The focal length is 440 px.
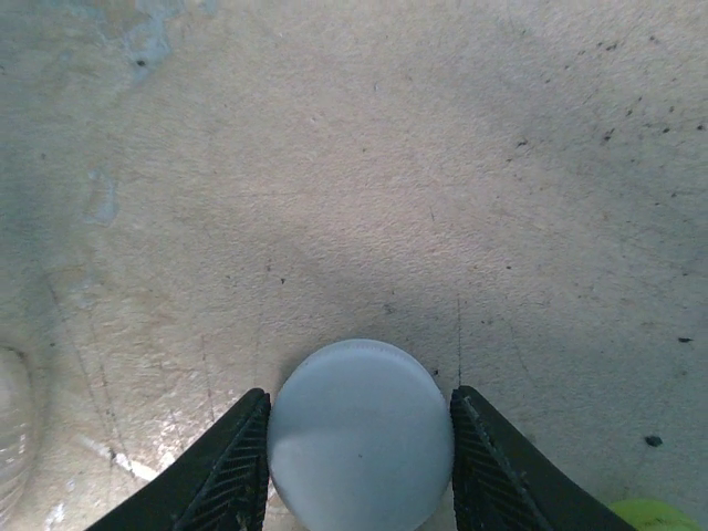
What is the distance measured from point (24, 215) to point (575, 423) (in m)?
0.146

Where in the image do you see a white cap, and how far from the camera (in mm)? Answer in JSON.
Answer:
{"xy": [361, 434], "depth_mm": 86}

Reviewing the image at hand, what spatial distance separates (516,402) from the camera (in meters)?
0.102

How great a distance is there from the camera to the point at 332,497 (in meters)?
0.084

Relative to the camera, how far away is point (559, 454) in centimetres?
10.0

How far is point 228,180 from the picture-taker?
0.109 metres

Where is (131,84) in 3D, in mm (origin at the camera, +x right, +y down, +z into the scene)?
(-59, -47, 113)

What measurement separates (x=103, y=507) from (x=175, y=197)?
7.7 centimetres

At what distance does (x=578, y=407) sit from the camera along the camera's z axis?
10.1 cm

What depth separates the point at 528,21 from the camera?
110mm

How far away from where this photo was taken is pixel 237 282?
0.350 feet

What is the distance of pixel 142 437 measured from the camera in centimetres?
10.4

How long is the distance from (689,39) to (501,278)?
0.077 meters

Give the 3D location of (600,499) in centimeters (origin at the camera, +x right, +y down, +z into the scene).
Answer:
(5.7, 5.4, 9.9)

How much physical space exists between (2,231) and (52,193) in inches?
0.63
